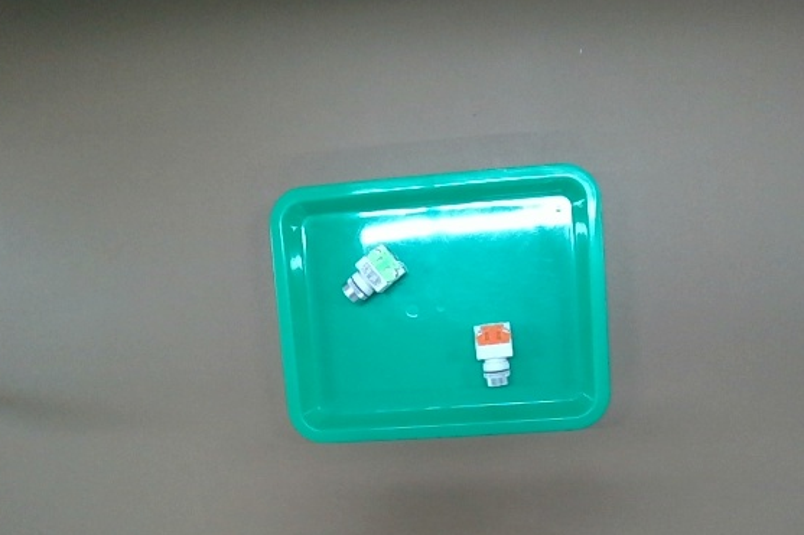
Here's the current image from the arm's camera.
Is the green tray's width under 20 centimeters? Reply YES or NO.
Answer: NO
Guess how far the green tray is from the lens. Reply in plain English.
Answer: It's roughly 58.0 centimeters from the lens.
